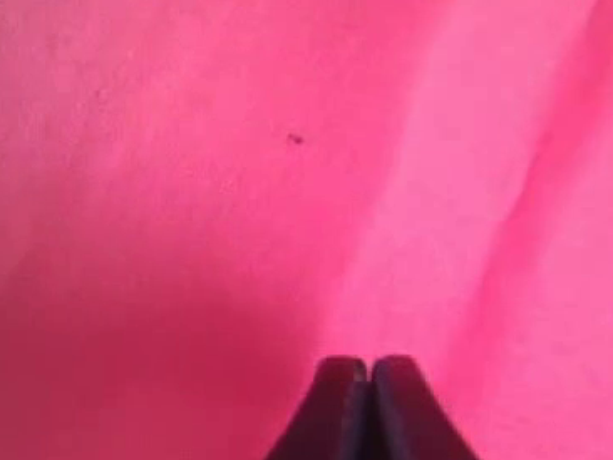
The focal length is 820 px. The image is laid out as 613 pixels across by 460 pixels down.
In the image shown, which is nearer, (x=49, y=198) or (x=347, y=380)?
(x=347, y=380)

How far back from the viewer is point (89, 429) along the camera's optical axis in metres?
0.150

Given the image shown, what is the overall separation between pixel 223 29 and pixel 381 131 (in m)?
0.036

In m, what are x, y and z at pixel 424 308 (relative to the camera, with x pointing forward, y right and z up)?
(0.144, 0.021, -0.014)

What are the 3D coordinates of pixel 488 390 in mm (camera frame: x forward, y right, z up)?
(140, 31, -27)

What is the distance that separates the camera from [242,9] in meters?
0.157

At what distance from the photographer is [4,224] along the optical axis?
158 mm

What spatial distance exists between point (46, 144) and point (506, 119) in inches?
3.38

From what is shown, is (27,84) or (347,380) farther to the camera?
(27,84)

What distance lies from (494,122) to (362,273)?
0.036 m

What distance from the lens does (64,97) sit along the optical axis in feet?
0.524

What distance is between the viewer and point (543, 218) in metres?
0.143

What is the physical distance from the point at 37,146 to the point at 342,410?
9.0 cm

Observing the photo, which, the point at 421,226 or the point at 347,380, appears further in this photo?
the point at 421,226

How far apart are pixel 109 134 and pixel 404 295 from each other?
0.063 metres

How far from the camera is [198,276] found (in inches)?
5.94

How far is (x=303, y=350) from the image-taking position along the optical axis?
146mm

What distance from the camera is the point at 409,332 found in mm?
144

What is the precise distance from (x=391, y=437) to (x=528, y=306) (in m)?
0.057

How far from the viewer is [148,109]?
0.515ft

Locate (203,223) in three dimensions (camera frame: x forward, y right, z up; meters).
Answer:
(0.152, -0.019, 0.001)
